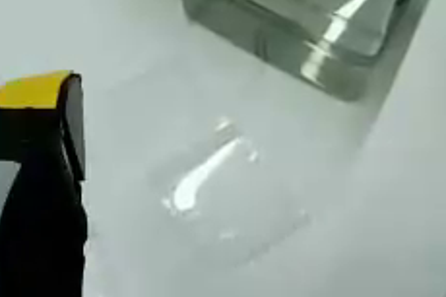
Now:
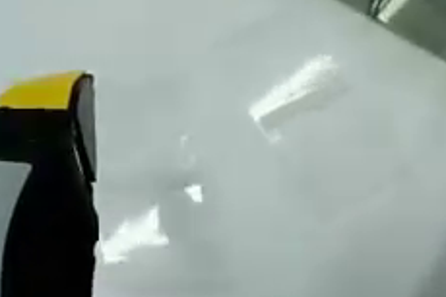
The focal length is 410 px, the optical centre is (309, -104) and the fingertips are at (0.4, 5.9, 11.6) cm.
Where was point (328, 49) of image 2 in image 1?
[219, 95]
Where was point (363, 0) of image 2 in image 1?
[253, 42]
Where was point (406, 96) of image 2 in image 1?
[303, 141]
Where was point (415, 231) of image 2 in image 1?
[326, 280]
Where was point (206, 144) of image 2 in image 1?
[98, 197]
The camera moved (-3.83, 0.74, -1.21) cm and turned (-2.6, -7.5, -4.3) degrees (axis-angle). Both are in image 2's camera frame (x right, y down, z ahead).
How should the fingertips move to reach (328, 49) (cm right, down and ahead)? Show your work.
Same point in image 1: (219, 95)
Lens distortion: too large to triangulate
Depth by eye ≈ 20.9 cm
Right of the camera ≈ 1.0 cm
Down from the camera ≈ 8.2 cm
From the fingertips = (right, down, depth) − fingertips = (1.0, 8.2, 20.9) − (0.4, 5.9, 11.6) = (0.6, 2.3, 9.3) cm
Between the fingers? no
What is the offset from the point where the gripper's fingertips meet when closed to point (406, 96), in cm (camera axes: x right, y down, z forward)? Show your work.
Same point in image 1: (303, 141)
Lens distortion: too large to triangulate
Depth by eye ≈ 18.9 cm
Right of the camera ≈ 5.0 cm
Down from the camera ≈ 10.3 cm
From the fingertips = (right, down, depth) − fingertips = (5.0, 10.3, 18.9) − (0.4, 5.9, 11.6) = (4.6, 4.4, 7.3) cm
Between the fingers? no
